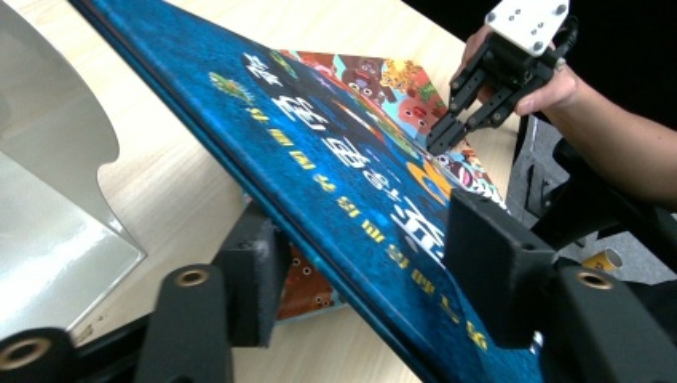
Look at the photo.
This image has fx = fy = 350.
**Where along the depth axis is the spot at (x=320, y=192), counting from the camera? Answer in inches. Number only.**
3.6

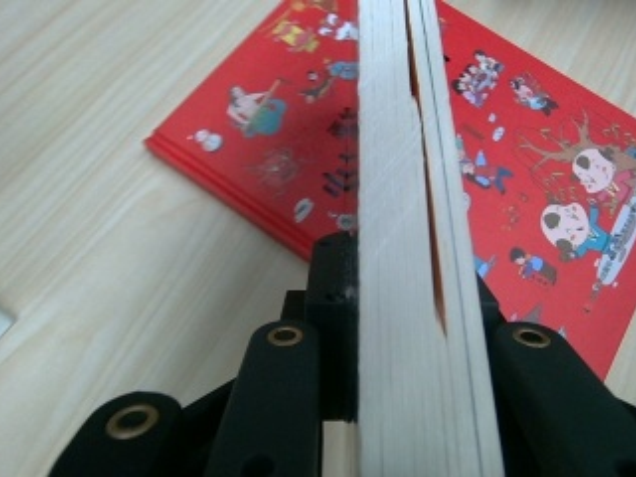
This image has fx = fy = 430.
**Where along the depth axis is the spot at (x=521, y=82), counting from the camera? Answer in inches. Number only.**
9.4

